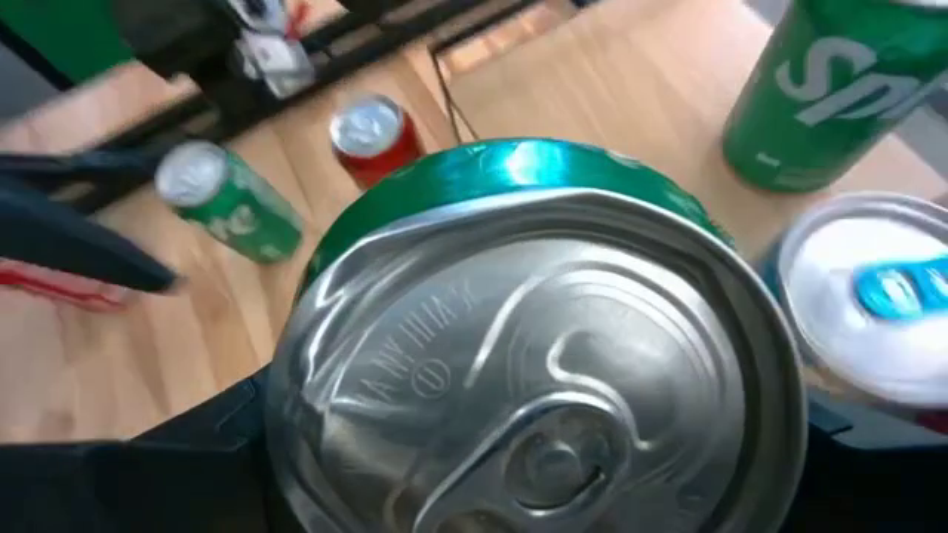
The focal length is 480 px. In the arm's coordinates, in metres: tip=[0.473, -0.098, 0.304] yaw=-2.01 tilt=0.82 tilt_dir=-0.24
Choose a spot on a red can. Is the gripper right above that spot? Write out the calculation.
Red can: at (376, 145)
Going straight down, the gripper lands at: (520, 346)
Offset right in the picture ≈ -0.114 m
Offset up in the picture ≈ 0.195 m
Picture right, in the arm's axes = (cos(yaw), sin(yaw)) = (cos(-2.01), sin(-2.01)) = (-0.425, -0.905)
Picture up, in the arm's axes = (-sin(yaw), cos(yaw)) = (0.905, -0.425)
Move = offset right × picture right + offset up × picture up = -0.114 × (-0.425, -0.905) + 0.195 × (0.905, -0.425) = (0.225, 0.020) m
New position = tip + move = (0.473, -0.098) + (0.225, 0.020) = (0.698, -0.078) m
Length of the move = √(0.225² + 0.020²) = 0.226 m
Lined up (within 0.02 m)? 0.226 ≥ 0.02, so no
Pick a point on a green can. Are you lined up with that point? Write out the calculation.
Green can: at (850, 67)
Going straight down, the gripper lands at: (520, 346)
Offset right in the picture ≈ 0.122 m
Offset up in the picture ≈ 0.112 m
Picture right, in the arm's axes = (cos(yaw), sin(yaw)) = (cos(-2.01), sin(-2.01)) = (-0.425, -0.905)
Picture up, in the arm's axes = (-sin(yaw), cos(yaw)) = (0.905, -0.425)
Move = offset right × picture right + offset up × picture up = 0.122 × (-0.425, -0.905) + 0.112 × (0.905, -0.425) = (0.050, -0.158) m
New position = tip + move = (0.473, -0.098) + (0.050, -0.158) = (0.523, -0.256) m
Length of the move = √(0.050² + (-0.158)²) = 0.166 m
Lined up (within 0.02 m)? 0.166 ≥ 0.02, so no
